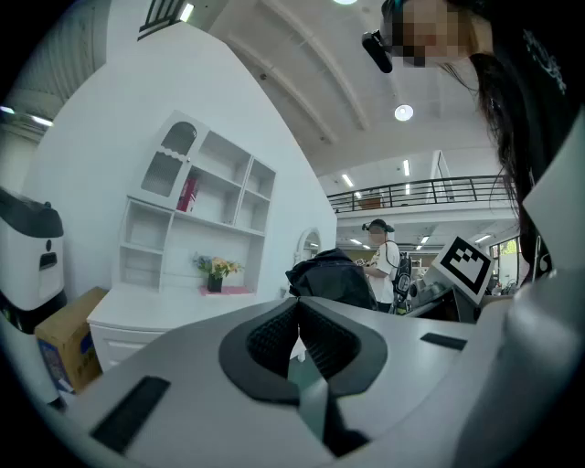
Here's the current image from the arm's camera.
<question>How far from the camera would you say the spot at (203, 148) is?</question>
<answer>about 3.2ft</answer>
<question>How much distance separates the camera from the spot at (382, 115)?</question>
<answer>about 12.6ft</answer>
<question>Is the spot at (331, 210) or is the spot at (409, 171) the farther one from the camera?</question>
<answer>the spot at (409, 171)</answer>
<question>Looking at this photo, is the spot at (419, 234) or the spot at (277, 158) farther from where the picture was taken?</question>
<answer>the spot at (419, 234)</answer>
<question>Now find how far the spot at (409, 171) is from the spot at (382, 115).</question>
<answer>about 8.4ft</answer>
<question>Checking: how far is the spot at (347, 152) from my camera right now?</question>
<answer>about 16.7ft</answer>
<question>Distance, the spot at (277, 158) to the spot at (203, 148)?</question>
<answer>about 3.0ft</answer>
